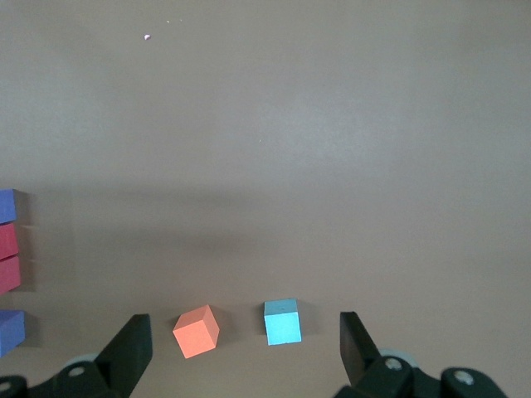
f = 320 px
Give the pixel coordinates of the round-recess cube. I'd need a view that shows the round-recess cube, and this one doesn't.
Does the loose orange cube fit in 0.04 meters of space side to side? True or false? False
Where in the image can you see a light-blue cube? x=282, y=320
